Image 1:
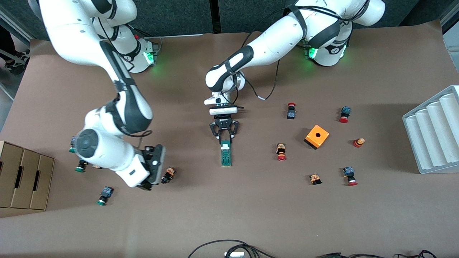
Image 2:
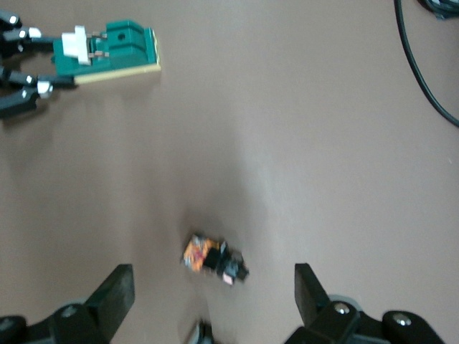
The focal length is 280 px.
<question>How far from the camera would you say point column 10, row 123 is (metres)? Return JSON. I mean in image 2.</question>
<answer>{"answer_m": 0.355}</answer>
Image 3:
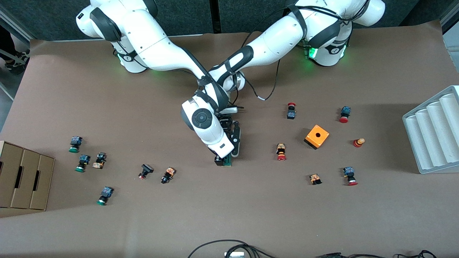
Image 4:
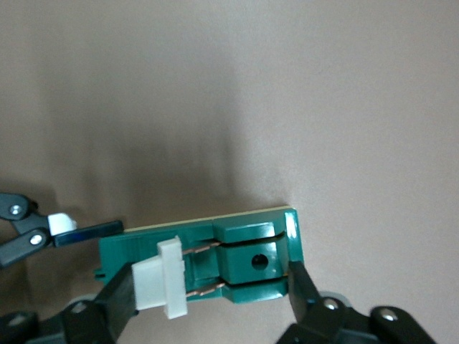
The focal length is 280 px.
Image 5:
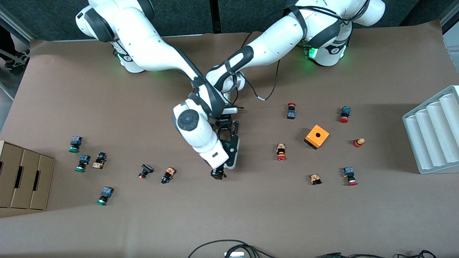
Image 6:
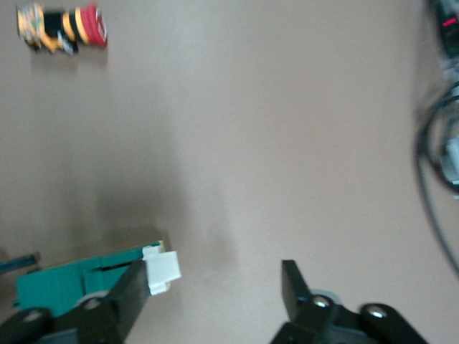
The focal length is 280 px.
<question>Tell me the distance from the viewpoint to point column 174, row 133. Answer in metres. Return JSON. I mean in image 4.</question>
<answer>{"answer_m": 0.190}</answer>
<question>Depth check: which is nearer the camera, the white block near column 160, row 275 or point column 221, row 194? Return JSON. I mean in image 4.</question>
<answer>{"answer": "white block near column 160, row 275"}</answer>
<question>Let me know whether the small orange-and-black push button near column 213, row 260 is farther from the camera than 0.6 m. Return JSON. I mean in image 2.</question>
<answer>{"answer": false}</answer>
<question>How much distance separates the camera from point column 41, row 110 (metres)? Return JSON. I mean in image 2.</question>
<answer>{"answer_m": 0.355}</answer>
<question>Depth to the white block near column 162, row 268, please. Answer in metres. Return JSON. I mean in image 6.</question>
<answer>{"answer_m": 0.233}</answer>
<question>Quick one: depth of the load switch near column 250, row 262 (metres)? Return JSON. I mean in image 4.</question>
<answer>{"answer_m": 0.145}</answer>
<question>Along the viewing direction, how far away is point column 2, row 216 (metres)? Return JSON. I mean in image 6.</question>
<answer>{"answer_m": 0.259}</answer>
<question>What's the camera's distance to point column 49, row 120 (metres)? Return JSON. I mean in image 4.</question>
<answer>{"answer_m": 0.187}</answer>
